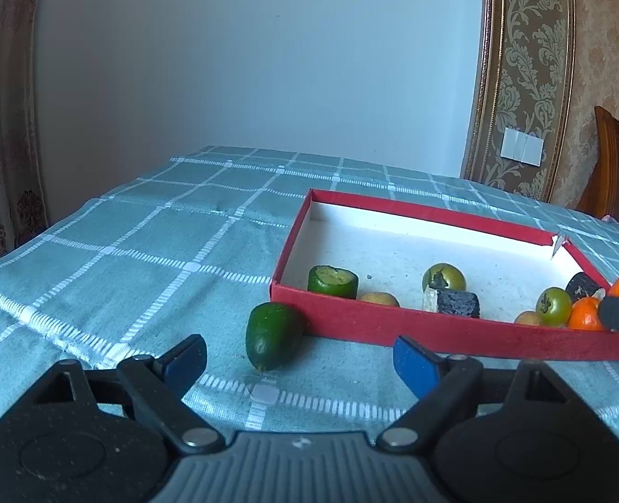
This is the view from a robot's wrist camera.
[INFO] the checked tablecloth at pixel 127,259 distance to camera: 26cm.
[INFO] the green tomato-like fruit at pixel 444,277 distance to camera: 23cm.
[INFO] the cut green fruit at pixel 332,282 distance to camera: 20cm.
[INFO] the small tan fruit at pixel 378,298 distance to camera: 20cm.
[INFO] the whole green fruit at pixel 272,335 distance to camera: 17cm.
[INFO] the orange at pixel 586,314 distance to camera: 20cm.
